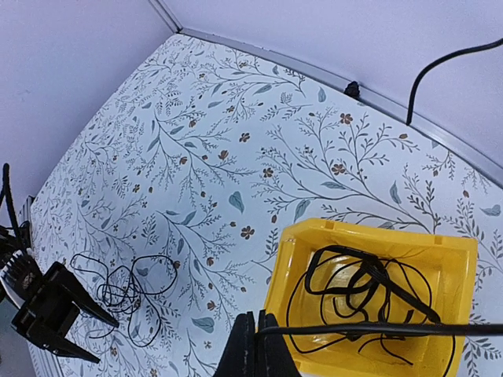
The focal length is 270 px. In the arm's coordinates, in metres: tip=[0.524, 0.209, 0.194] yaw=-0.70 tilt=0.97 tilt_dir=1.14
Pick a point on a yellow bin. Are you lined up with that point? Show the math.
Yellow bin: pixel (446, 259)
Going straight down, the gripper lands at: (322, 314)
Error right in the image ≈ 0.122 m
Error up in the image ≈ 0.029 m
Image right, in the arm's axes = (cos(yaw), sin(yaw)) = (cos(-0.70), sin(-0.70)) = (0.765, -0.644)
Image up, in the arm's axes = (-sin(yaw), cos(yaw)) = (0.644, 0.765)
Move = error right * image right + error up * image up = 0.122 * (0.765, -0.644) + 0.029 * (0.644, 0.765) = (0.112, -0.056) m
Goal = tip + move = (0.524, 0.209) + (0.112, -0.056) = (0.636, 0.153) m
Length of the move = sqrt(0.112^2 + (-0.056)^2) = 0.125 m
Lined up (within 0.02 m)? 0.125 >= 0.02, so no
